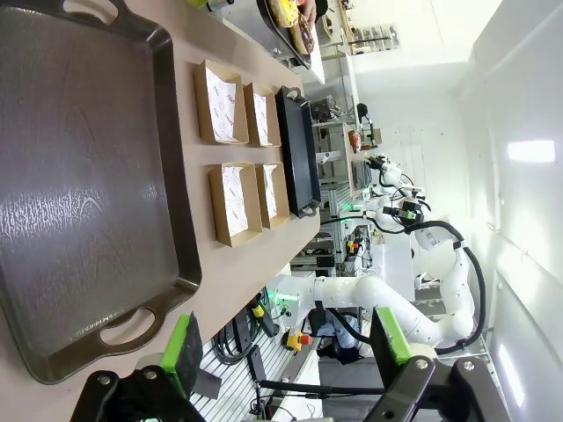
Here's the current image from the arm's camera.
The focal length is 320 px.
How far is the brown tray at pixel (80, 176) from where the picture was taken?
Approximately 0.29 m.
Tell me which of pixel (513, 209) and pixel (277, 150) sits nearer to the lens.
Pixel (277, 150).
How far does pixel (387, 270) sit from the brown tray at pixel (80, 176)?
Approximately 2.50 m.
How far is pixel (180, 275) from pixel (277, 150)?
Approximately 0.50 m.
